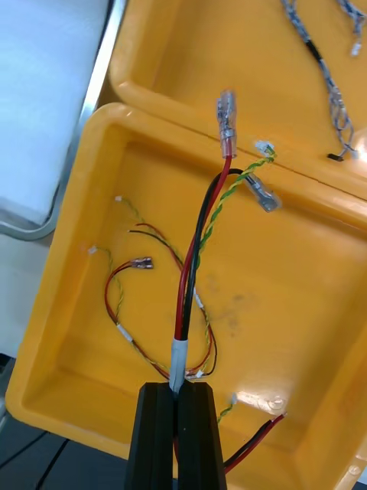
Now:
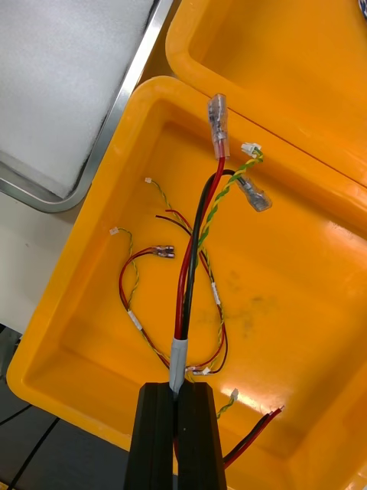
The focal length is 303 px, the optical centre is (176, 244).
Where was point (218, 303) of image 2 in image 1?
[201, 306]
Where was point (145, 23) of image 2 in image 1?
[94, 59]
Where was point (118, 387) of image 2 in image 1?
[117, 400]
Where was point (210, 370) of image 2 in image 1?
[203, 373]
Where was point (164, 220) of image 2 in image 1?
[138, 234]
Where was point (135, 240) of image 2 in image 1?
[114, 256]
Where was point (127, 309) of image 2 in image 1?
[116, 323]
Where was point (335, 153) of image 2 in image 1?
[279, 151]
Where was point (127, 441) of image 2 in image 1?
[126, 450]
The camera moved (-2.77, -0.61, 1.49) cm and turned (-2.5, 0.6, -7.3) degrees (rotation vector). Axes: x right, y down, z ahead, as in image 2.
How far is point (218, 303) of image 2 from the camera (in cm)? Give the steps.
Same point in image 1: (201, 306)
Lens distortion: small
Corrected for the turn = (201, 306) rotated by (2.5, -0.6, 7.3) degrees = (190, 295)
Parallax in x = 190 - 218 = -28 px
Pixels from centre = 190 - 176 = 14 px
Depth = (focal length * move right - pixels from centre * move ahead) / parallax = (303 * (-2.77) - 14 * 1.49) / (-28) = (-839.31 - 20.86) / (-28) = -860.17 / (-28) = 30.7 cm
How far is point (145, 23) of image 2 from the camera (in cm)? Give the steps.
Same point in image 1: (94, 59)
Lens distortion: too large to triangulate
Depth ~ 25.2 cm
